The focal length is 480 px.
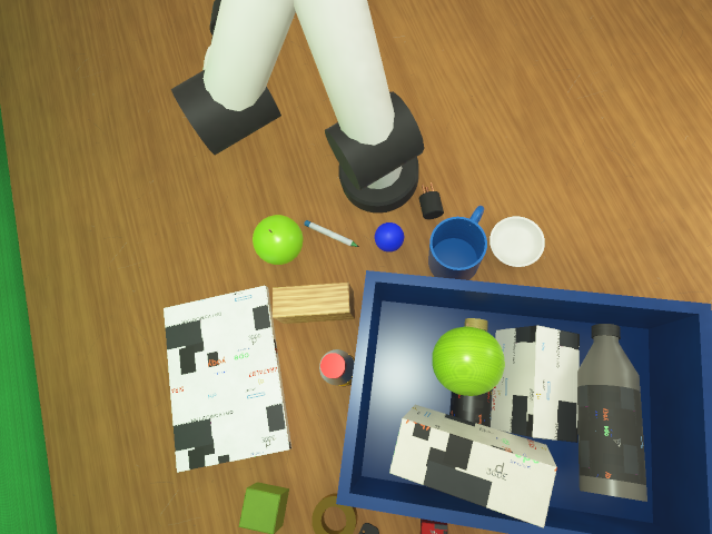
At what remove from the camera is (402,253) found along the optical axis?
27.49 inches

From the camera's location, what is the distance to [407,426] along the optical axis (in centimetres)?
50.0

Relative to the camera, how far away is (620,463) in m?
0.475

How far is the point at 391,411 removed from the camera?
639 mm

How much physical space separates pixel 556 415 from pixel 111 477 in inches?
23.41

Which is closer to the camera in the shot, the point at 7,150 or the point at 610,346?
the point at 610,346

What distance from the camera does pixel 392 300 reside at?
0.671m

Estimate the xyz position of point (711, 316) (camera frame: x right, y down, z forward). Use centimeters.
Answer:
(38.4, 5.3, 51.3)

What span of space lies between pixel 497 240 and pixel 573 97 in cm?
26.5

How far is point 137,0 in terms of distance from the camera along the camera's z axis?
2.919 ft

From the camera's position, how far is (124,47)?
0.864m

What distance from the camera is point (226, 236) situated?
0.739 m

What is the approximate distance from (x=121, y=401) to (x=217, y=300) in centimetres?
19.9

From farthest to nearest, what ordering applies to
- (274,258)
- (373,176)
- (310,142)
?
(310,142), (274,258), (373,176)

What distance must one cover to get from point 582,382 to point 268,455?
1.342ft

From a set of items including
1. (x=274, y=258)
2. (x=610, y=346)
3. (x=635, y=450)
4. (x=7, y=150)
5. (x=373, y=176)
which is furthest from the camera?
(x=7, y=150)

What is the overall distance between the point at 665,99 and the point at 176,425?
2.809ft

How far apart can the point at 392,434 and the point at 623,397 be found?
0.281 m

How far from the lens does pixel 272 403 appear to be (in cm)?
64.9

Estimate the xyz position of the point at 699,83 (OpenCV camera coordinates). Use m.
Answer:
(0.515, -0.275, 0.713)

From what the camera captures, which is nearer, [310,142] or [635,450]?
[635,450]

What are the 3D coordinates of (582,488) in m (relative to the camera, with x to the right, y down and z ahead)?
(0.235, 0.230, 0.493)
